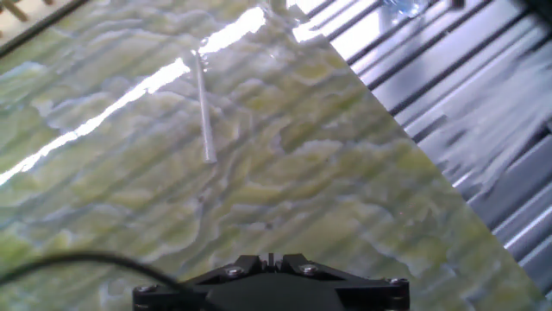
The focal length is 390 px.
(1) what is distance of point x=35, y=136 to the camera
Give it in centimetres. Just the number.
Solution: 48.6
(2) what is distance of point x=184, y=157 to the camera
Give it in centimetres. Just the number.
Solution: 45.9
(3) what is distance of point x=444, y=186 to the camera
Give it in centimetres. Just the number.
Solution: 42.0
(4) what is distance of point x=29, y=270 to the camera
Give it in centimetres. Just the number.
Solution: 43.4
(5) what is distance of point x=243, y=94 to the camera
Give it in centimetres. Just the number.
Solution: 47.7
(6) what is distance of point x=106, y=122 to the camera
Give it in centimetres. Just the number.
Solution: 48.3
